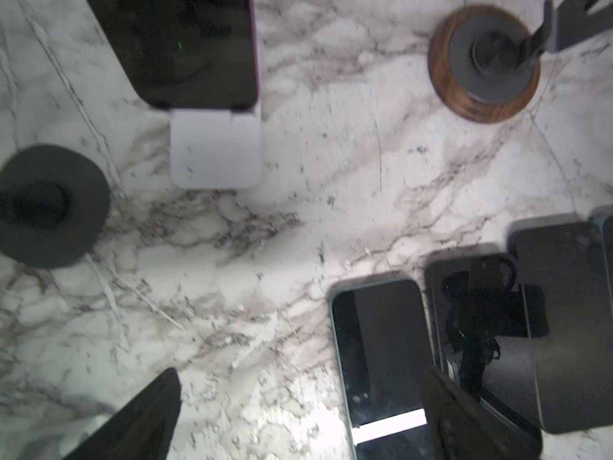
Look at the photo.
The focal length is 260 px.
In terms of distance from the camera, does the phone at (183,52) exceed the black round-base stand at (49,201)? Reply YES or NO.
NO

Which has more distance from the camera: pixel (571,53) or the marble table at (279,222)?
pixel (571,53)

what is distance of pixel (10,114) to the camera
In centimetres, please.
18.6

